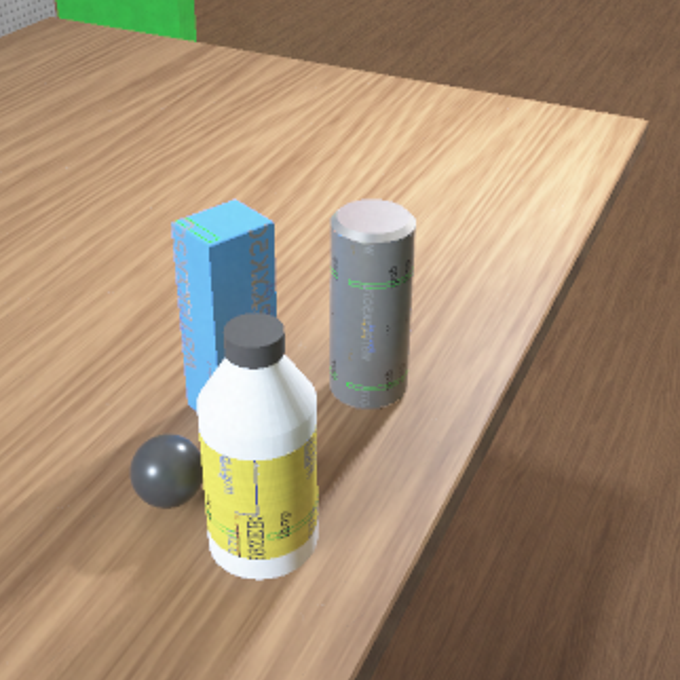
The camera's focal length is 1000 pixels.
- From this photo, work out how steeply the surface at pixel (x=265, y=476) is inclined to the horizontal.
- 90 degrees
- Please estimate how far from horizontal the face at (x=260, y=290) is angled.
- 90 degrees
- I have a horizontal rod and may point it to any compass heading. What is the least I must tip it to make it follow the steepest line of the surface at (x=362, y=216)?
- 0 degrees
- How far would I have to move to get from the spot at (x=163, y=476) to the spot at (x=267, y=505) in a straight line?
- 78 mm
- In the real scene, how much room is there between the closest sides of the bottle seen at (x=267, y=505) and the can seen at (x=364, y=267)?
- 94 mm
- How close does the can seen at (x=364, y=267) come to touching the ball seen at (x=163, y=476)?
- 112 mm
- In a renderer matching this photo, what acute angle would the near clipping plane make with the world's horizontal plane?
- 55 degrees
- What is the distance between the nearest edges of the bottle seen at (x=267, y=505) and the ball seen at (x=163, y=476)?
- 13 mm
